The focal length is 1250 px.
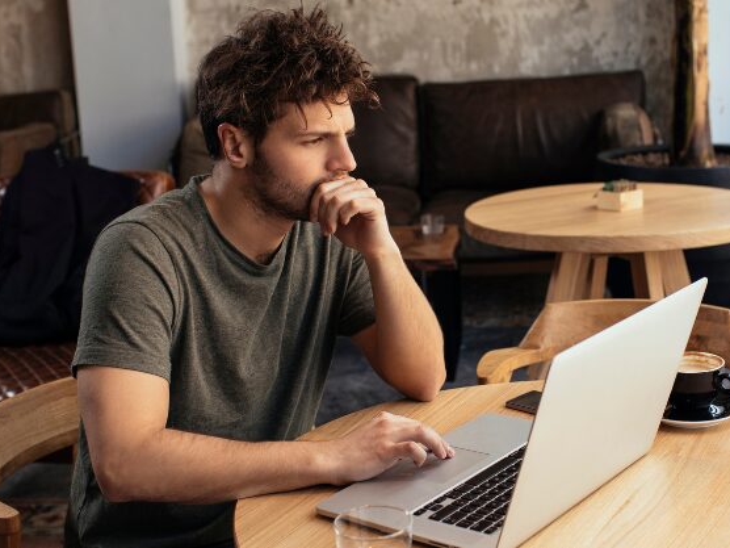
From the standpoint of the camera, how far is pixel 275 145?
1735 mm

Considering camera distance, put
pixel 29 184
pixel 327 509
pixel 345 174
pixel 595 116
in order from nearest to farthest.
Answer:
pixel 327 509, pixel 345 174, pixel 29 184, pixel 595 116

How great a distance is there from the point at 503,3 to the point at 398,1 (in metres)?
0.52

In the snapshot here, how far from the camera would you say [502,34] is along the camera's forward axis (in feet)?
20.2

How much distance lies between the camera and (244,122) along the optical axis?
1.73m

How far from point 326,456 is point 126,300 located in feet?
1.12

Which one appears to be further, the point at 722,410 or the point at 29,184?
the point at 29,184

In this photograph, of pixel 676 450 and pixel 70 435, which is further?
pixel 70 435

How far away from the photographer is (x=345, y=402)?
4.19m

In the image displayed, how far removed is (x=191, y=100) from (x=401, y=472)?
494 cm

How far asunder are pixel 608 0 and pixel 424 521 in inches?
199

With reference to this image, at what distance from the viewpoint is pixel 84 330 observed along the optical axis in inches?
63.4

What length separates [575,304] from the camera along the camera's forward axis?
2302mm

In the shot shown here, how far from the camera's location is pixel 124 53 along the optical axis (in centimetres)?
614

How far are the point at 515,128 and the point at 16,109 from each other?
2.44 m

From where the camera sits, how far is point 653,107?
611cm

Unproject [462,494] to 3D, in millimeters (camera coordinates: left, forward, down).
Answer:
(-113, 1440, 256)

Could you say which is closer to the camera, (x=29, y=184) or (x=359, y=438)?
(x=359, y=438)

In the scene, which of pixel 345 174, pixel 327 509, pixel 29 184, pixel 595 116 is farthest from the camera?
pixel 595 116

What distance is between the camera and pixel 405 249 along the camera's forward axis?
4188mm

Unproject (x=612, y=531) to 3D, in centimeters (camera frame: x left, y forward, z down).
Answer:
(-27, 133, 28)

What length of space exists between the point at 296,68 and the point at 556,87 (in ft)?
14.0

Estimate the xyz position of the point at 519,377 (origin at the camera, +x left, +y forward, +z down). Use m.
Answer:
(-0.54, 4.35, 0.36)
